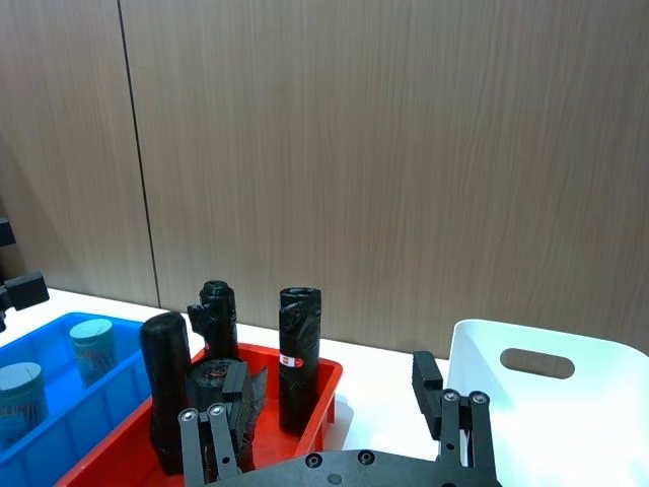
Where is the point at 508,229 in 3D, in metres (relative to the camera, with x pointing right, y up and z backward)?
(0.242, 0.019, -0.519)

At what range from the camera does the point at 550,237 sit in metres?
0.506

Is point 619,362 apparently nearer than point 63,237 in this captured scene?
Yes

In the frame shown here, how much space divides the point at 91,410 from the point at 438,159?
498 millimetres

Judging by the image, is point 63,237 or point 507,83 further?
point 63,237

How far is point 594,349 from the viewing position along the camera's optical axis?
1.439ft

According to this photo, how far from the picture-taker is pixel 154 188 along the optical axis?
2.197ft

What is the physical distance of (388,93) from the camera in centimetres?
51.5

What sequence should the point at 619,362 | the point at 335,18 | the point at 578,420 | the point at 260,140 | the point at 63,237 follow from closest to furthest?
the point at 619,362 → the point at 578,420 → the point at 335,18 → the point at 260,140 → the point at 63,237

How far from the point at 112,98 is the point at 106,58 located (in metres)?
0.060

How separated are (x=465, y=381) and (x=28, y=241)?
2.756 ft

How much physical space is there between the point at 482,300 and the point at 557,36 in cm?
33.6

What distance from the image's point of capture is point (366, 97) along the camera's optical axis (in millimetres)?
525

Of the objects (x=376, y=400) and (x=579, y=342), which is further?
(x=376, y=400)

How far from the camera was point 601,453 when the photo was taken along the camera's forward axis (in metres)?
0.427

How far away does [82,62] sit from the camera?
2.079 ft

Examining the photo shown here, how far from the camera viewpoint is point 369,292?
0.608 metres

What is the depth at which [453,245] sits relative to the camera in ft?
1.795

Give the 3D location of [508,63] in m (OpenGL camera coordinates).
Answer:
(0.218, 0.212, -0.464)

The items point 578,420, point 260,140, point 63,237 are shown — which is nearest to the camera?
point 578,420

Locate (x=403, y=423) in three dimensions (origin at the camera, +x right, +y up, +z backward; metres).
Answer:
(0.096, -0.215, -0.476)

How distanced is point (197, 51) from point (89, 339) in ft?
1.385

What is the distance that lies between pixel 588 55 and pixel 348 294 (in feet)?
1.396
